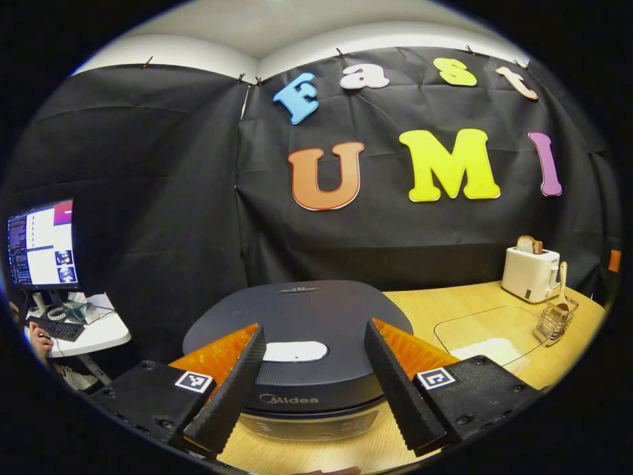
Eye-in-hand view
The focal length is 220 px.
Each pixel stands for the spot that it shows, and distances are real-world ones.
- From point <178, 103>, how far is point <295, 253>? Reply in plain English.
- As the crow flies, point <178, 103> to point <295, 253> is 0.944 metres.
- Which of the two, point <295, 253> or the dark rice cooker at <300, 310>, is further from the camera? Reply in plain English.
- Checking point <295, 253> against the dark rice cooker at <300, 310>, the farther from the camera turns out to be point <295, 253>.
- How far off is the dark rice cooker at <300, 310> from point <180, 109>? Reply in plain English.
- Measured in 3D, the distance from point <180, 109> to the dark rice cooker at <300, 310> is 1.025 metres.
- Find the depth of point <358, 220>. Reply in plain English.
- Point <358, 220> lies at roughly 0.704 metres from the camera.
- Estimate the distance from the camera to point <180, 109>. Reply in plain English.
- The z-distance from the camera to point <180, 109> is 0.613 metres.
